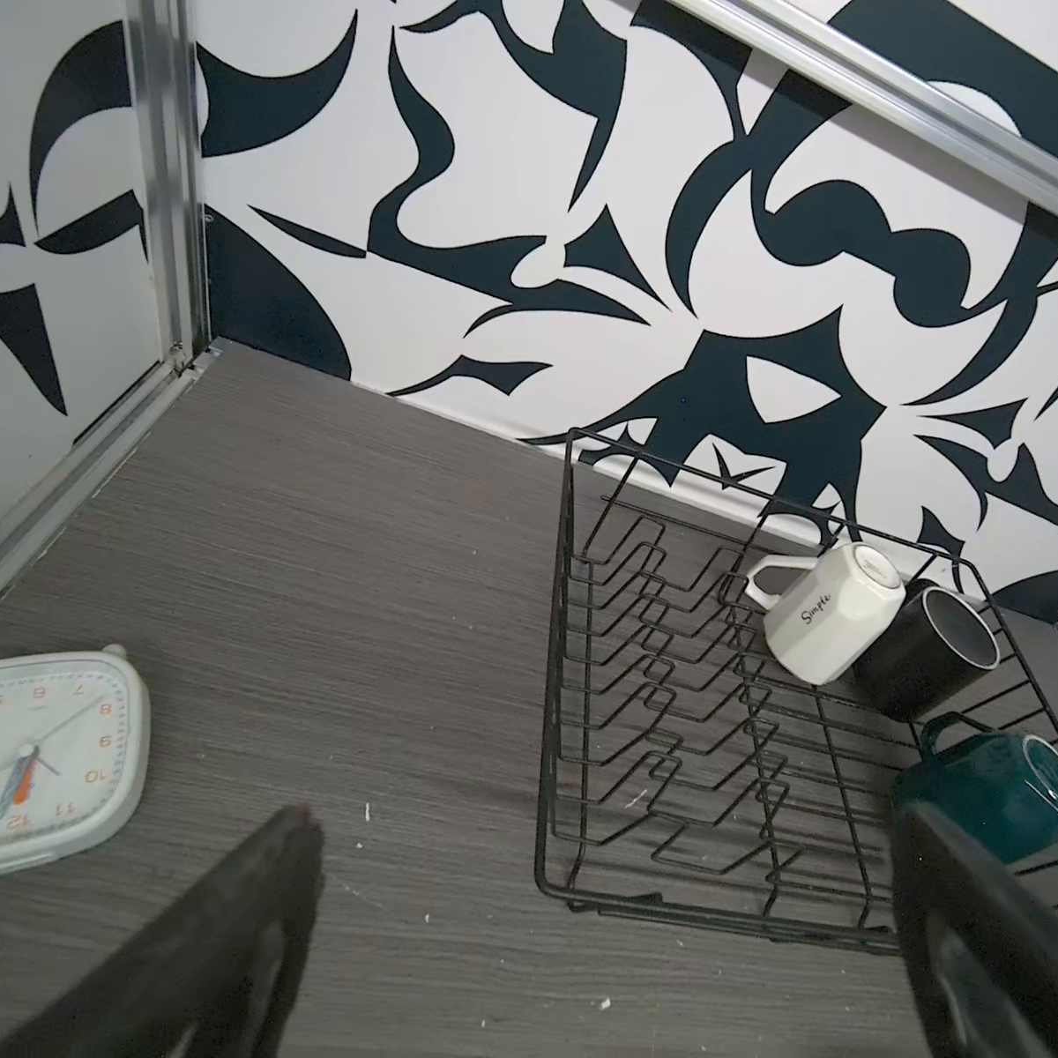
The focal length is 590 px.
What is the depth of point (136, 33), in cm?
43.2
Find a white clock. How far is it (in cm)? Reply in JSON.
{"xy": [22, 747], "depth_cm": 29.5}
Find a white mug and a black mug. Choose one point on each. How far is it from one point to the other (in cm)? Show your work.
White mug: at (833, 611), depth: about 50.1 cm
Black mug: at (933, 651), depth: about 51.1 cm
Offset across the image: about 9.6 cm
Depth offset = 51.1 - 50.1 = 1.0 cm
Straight-line distance = sqrt(offset across the image^2 + depth offset^2) = sqrt(9.6^2 + 1.0^2) = 9.7 cm
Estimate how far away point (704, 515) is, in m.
0.700
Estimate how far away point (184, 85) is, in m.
0.465
